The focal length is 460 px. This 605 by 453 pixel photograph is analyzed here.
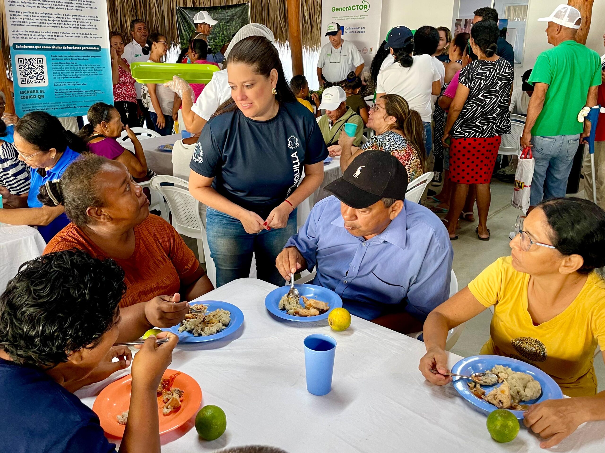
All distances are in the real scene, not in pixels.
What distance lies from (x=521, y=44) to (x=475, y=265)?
4.33 metres

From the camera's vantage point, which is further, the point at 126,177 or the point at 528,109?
the point at 528,109

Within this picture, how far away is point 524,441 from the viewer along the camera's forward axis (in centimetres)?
104

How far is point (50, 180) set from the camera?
248 centimetres

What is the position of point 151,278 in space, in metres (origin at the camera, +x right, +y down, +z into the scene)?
(-0.57, 0.20, 1.74)

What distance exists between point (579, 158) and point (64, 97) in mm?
5736

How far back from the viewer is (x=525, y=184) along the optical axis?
13.5ft

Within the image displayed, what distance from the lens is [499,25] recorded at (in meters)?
6.64

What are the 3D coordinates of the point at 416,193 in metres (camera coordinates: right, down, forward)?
(0.80, -0.23, 3.24)

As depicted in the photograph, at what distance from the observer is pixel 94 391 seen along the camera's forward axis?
119 centimetres

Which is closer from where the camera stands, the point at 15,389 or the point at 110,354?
the point at 15,389

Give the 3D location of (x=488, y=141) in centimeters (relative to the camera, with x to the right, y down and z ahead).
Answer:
(169, -78, 418)

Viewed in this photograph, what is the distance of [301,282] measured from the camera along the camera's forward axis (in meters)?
2.17

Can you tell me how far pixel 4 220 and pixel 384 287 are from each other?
1.99 m

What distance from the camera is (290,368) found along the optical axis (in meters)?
1.28

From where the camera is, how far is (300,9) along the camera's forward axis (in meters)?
7.75

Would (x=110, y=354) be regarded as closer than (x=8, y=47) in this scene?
Yes

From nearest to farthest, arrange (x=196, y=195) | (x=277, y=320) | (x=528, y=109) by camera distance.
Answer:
(x=277, y=320), (x=196, y=195), (x=528, y=109)

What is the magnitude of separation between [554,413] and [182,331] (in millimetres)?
1023

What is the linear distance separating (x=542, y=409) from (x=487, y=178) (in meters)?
3.60

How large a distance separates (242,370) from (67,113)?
3.53 metres

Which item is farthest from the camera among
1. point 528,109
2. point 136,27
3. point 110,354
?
point 136,27

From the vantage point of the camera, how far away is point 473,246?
13.8 ft
